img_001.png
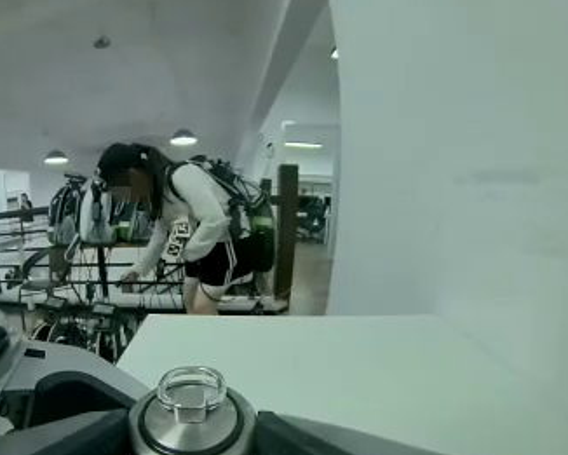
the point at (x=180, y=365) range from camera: 30 centimetres
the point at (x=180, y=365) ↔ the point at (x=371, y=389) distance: 26 centimetres
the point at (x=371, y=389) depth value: 31 centimetres
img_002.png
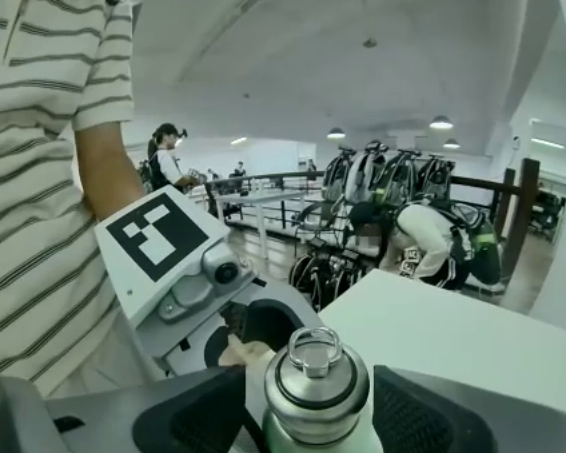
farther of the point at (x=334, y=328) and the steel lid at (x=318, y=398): The point at (x=334, y=328)
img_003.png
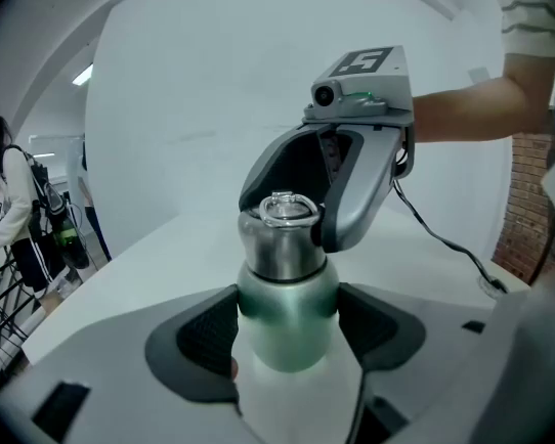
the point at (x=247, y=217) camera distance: 8 centimetres
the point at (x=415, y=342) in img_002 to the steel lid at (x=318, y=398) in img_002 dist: 25 centimetres
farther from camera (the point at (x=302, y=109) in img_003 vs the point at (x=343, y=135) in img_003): The point at (x=302, y=109) in img_003
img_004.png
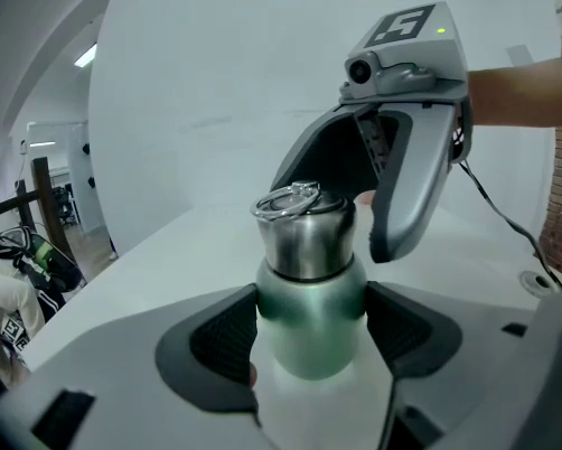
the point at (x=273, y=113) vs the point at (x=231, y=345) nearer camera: The point at (x=231, y=345)
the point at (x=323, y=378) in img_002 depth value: 8 centimetres
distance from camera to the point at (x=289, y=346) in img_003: 10 centimetres
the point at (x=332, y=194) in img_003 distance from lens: 7 centimetres
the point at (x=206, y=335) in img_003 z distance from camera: 7 centimetres
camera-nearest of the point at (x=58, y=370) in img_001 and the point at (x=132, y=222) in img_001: The point at (x=58, y=370) in img_001
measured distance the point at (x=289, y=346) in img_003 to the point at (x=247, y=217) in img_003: 10 centimetres
